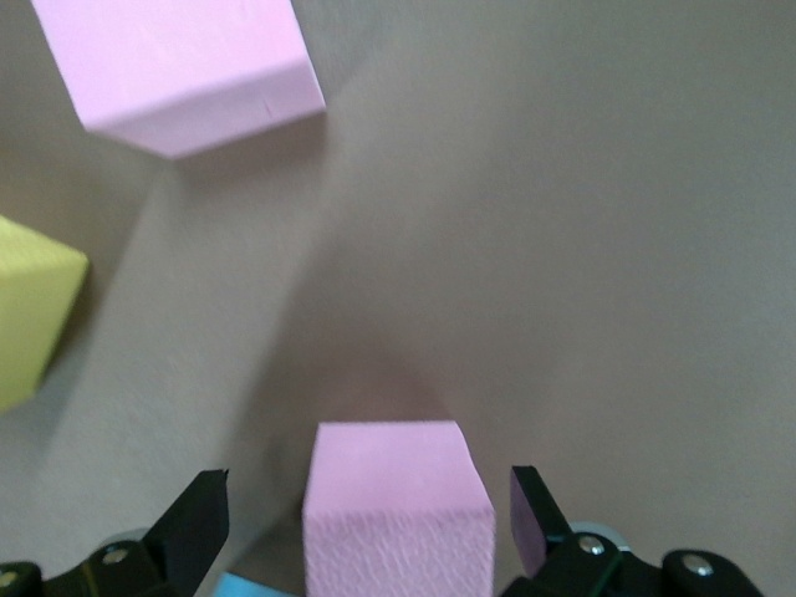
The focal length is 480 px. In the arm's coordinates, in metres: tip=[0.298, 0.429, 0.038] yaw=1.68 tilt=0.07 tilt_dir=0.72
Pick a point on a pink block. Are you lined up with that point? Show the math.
Pink block: at (397, 498)
Going straight down, the gripper lands at: (369, 475)
Gap right in the image: about 0.008 m
Gap up in the image: about 0.003 m
Image right, in the arm's axes = (cos(yaw), sin(yaw)) = (cos(1.68), sin(1.68)) = (-0.109, 0.994)
Image up, in the arm's axes = (-sin(yaw), cos(yaw)) = (-0.994, -0.109)
Move = gap right * image right + gap up * image up = 0.008 * (-0.109, 0.994) + 0.003 * (-0.994, -0.109) = (-0.004, 0.008) m
New position = tip + move = (0.298, 0.429) + (-0.004, 0.008) = (0.294, 0.437) m
Distance to move = sqrt((-0.004)^2 + 0.008^2) = 0.009 m
Lined up (within 0.02 m)? 0.009 < 0.02, so yes
